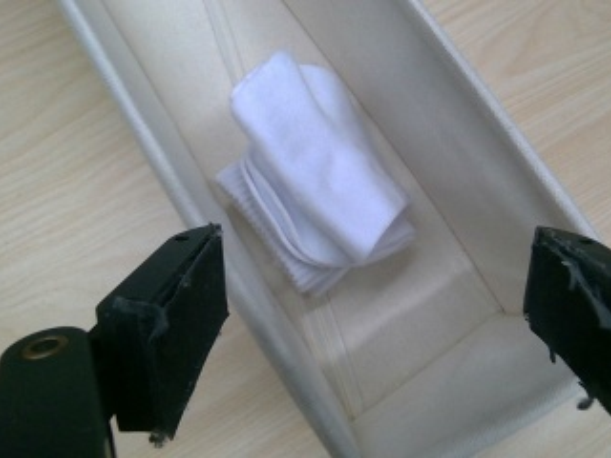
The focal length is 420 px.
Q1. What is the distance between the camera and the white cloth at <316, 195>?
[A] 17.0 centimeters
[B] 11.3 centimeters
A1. [A] 17.0 centimeters

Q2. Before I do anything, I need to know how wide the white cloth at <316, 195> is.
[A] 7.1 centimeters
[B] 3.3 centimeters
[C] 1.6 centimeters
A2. [A] 7.1 centimeters

